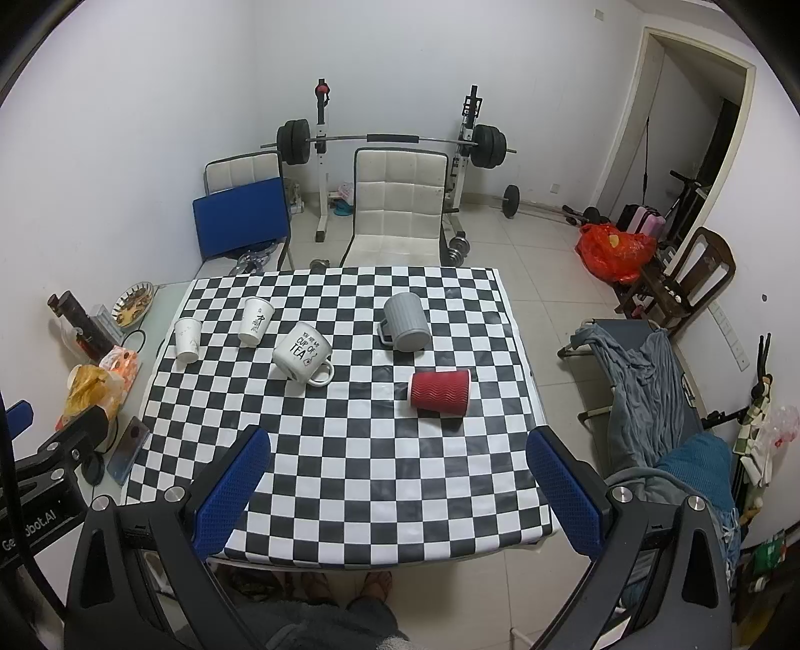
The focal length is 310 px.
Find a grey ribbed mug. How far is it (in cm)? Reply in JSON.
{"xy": [406, 321], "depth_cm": 60.2}
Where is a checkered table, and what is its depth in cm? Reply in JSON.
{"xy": [380, 480], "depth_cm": 48.2}
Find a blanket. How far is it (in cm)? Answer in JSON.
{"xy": [645, 380], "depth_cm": 119.0}
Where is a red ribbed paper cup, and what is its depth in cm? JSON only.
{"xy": [441, 393], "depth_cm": 51.8}
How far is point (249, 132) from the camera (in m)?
1.492
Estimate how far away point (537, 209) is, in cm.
249.1
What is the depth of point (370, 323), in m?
0.680
